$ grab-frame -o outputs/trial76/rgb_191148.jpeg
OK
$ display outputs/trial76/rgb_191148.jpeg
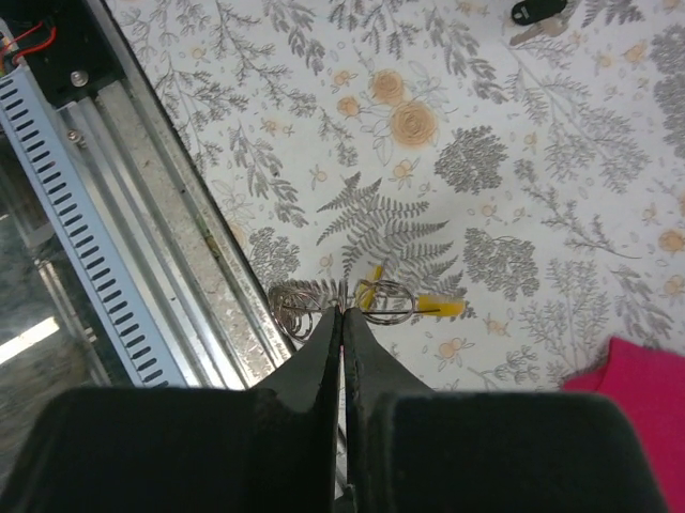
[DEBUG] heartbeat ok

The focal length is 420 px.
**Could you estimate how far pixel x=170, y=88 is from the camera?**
~37.0cm

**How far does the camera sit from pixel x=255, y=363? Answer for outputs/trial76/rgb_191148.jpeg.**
~34.9cm

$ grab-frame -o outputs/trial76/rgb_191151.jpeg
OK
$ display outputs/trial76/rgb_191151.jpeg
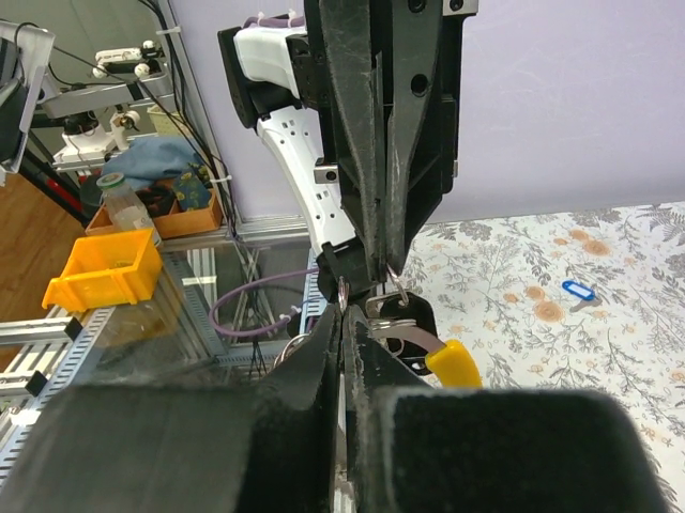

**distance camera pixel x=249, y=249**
~81.8cm

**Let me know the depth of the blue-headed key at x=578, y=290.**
~62.5cm

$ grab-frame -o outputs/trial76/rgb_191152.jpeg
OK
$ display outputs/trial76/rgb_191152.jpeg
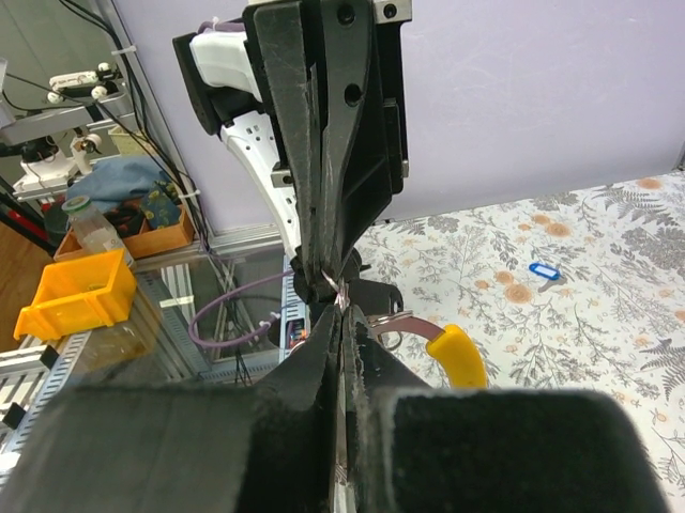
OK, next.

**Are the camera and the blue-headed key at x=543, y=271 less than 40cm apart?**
No

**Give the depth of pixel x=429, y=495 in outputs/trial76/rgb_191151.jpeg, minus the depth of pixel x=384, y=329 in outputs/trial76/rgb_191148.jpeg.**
-31.9cm

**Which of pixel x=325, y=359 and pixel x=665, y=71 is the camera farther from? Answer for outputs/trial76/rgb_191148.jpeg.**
Pixel x=665, y=71

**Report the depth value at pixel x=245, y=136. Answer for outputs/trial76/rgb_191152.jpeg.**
~52.6cm

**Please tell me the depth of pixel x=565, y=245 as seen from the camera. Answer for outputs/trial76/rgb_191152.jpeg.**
~69.7cm

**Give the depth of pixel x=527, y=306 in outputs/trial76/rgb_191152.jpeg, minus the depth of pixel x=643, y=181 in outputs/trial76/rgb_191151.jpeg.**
-20.5cm

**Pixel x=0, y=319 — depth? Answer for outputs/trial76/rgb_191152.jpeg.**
~180.2cm

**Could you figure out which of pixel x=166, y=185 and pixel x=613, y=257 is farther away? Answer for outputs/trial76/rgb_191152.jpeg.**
Pixel x=166, y=185

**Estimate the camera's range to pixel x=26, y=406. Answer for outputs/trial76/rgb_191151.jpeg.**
~57.9cm

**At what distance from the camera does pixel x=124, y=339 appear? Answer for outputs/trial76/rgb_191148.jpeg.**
~35.4cm

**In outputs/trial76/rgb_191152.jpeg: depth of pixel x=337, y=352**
~10.3cm

